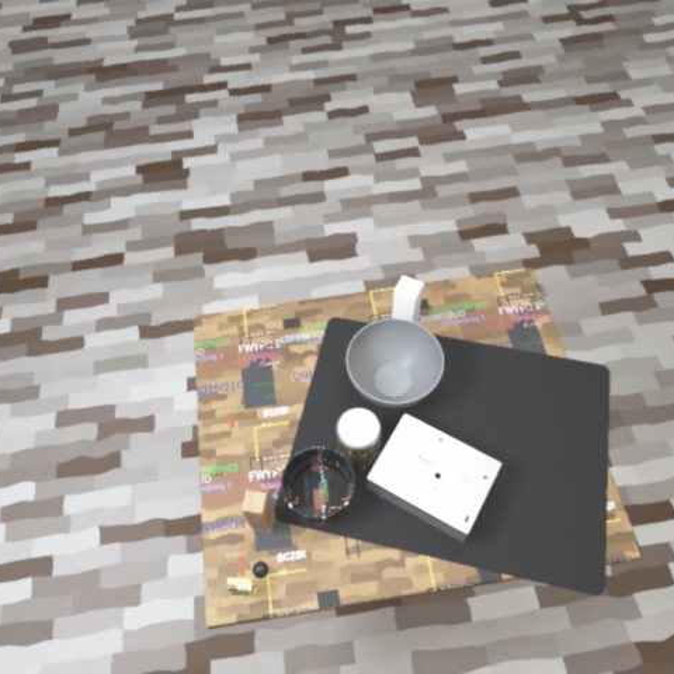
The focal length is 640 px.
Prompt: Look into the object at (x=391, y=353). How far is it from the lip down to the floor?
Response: Roughly 0.081m.

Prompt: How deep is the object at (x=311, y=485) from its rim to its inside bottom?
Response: Roughly 0.070m.

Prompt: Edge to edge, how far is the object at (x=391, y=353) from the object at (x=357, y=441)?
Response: Roughly 0.032m.

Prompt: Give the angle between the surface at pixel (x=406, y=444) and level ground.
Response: Roughly 0°.

